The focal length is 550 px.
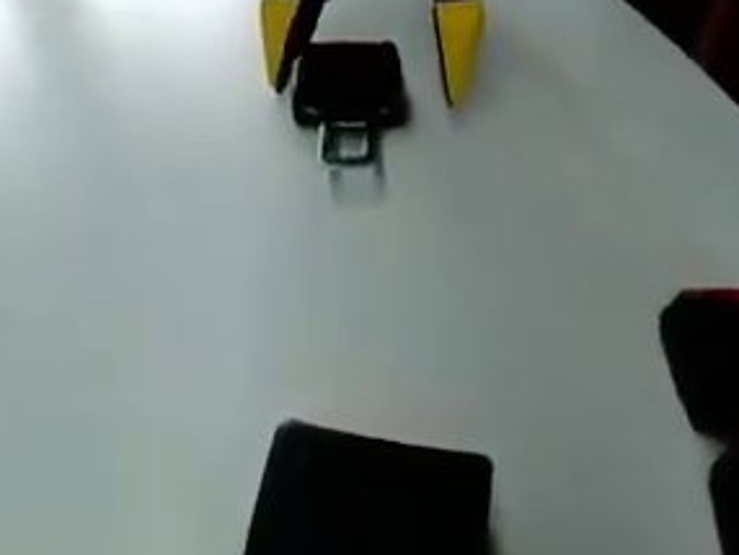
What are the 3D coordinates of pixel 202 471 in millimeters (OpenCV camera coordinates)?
(-46, 53, 140)

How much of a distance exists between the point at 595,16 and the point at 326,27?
0.204 meters

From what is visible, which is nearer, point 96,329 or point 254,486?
point 254,486

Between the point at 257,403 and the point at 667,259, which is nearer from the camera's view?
the point at 257,403

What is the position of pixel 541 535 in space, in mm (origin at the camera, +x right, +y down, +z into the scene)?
(47, 68, 131)

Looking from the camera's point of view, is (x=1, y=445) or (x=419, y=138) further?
(x=419, y=138)

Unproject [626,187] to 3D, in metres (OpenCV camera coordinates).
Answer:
(0.114, -0.043, 0.224)

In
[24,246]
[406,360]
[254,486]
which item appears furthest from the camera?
[24,246]

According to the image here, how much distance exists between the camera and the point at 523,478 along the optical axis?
0.463ft

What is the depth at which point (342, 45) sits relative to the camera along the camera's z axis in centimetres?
24.5

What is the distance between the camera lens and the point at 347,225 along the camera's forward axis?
200mm

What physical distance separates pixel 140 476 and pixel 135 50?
0.272 metres

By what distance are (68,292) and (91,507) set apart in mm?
83

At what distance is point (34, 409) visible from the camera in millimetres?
149

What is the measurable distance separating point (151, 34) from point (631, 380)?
33.5 cm

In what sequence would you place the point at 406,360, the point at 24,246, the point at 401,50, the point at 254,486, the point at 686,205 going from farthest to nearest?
1. the point at 401,50
2. the point at 686,205
3. the point at 24,246
4. the point at 406,360
5. the point at 254,486

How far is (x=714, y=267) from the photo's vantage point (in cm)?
19.7

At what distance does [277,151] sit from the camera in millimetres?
229

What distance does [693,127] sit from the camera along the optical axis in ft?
0.870

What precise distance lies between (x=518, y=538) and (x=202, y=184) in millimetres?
174

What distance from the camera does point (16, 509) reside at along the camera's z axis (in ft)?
0.418

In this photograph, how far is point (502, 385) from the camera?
160 millimetres

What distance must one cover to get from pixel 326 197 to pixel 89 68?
0.203 m
